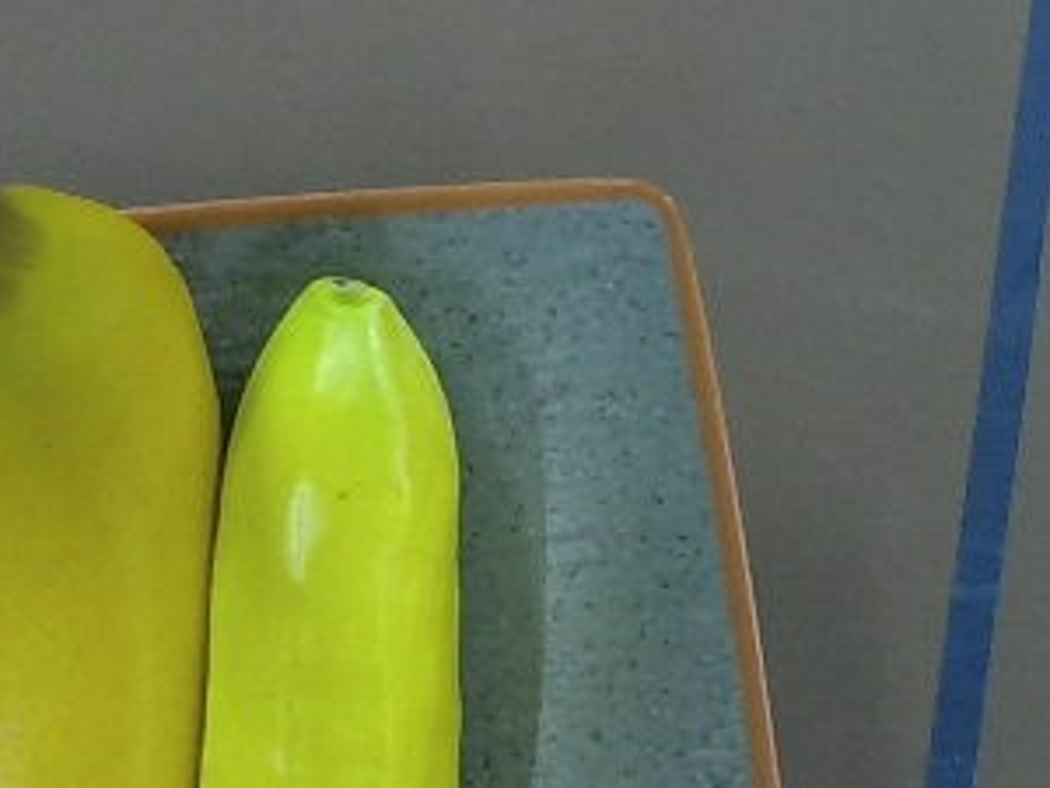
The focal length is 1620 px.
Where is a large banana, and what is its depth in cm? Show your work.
Location: (327, 751)
Edge pixels: (212, 666), (456, 690)
Size in pixels = √((456 - 212)² + (690 - 666)²) = 245 px
Actual size ≈ 3.6 cm
Depth = focal length · actual size / size in pixels = 1620 · 3.6 / 245 = 23.8 cm
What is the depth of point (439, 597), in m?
0.252
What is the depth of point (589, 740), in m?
0.271
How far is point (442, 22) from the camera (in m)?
0.340
